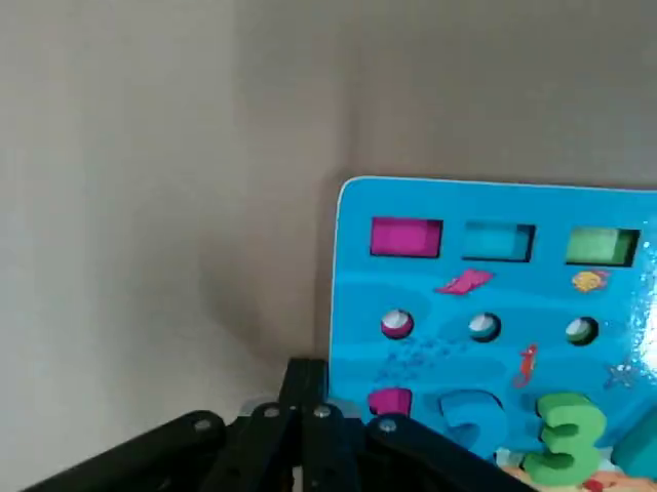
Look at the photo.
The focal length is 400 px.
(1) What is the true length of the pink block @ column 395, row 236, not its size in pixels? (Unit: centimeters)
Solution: close to 2.3 centimeters
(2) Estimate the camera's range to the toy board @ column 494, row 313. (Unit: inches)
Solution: I'd say 5.6 inches.
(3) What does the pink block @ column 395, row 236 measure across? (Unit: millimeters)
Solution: Maybe 13 millimeters.
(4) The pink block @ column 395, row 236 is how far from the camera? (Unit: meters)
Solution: Somewhere near 0.136 meters.
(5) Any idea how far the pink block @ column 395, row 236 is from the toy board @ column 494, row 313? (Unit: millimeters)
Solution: That's roughly 46 millimeters.
